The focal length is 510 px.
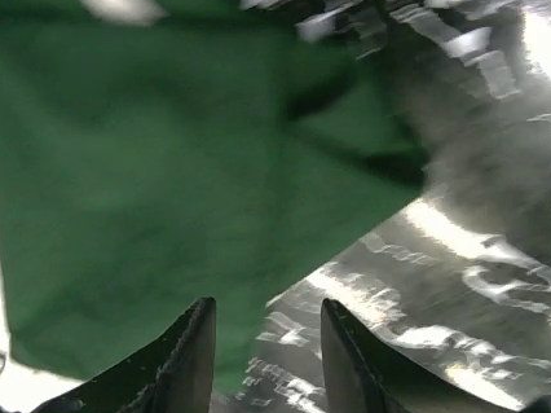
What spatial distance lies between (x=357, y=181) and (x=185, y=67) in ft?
0.247

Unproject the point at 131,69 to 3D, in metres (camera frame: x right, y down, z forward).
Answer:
(-0.053, -0.051, 0.191)

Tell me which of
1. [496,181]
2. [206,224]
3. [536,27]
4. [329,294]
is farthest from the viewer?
[329,294]

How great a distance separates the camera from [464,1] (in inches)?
6.24

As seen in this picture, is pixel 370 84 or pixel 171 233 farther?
pixel 171 233

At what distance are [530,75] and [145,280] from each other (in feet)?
0.607

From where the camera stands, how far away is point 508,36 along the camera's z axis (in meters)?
0.161

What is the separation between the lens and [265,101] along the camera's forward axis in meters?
0.185

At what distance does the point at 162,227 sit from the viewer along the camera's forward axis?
0.231m

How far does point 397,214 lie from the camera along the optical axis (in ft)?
0.683

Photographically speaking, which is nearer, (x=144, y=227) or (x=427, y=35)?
(x=427, y=35)

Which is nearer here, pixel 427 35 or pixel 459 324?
pixel 427 35

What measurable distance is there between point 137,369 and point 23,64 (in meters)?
0.155

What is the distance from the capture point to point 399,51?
17.2 centimetres

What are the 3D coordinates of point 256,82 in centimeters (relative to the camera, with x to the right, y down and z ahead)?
(-0.7, -4.4, 18.4)

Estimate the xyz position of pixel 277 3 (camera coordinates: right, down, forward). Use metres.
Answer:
(0.001, -0.067, 0.173)

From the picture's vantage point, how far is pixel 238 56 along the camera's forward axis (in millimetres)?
181

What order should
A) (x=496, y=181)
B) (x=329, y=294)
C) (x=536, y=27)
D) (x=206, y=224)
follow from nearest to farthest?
(x=536, y=27), (x=496, y=181), (x=206, y=224), (x=329, y=294)

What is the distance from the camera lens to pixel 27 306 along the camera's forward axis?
27.9 cm

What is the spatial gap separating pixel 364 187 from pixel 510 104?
5.7 centimetres

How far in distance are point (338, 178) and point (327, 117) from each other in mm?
26

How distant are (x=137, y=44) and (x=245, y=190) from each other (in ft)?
0.218

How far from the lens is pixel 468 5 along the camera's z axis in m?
0.159
